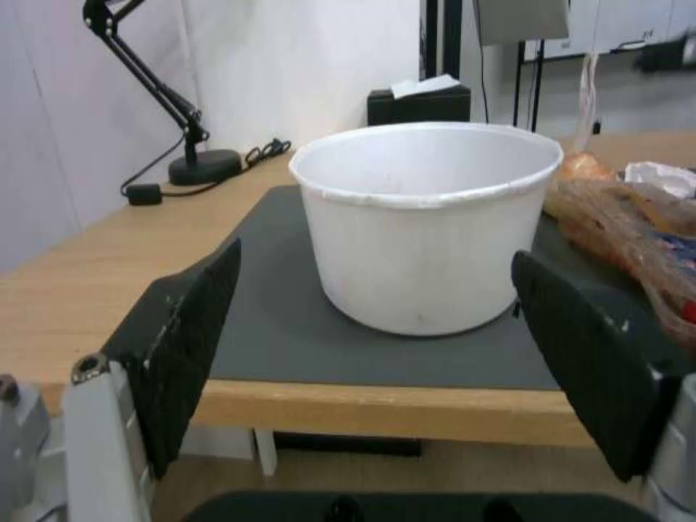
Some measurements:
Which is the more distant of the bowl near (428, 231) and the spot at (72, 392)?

the bowl near (428, 231)

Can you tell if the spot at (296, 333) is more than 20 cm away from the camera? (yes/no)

yes

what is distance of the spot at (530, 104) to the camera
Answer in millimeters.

about 2642 mm

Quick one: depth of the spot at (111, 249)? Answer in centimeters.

about 45.1 cm

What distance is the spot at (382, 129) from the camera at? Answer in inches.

about 16.2 in

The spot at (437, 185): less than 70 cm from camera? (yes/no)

yes

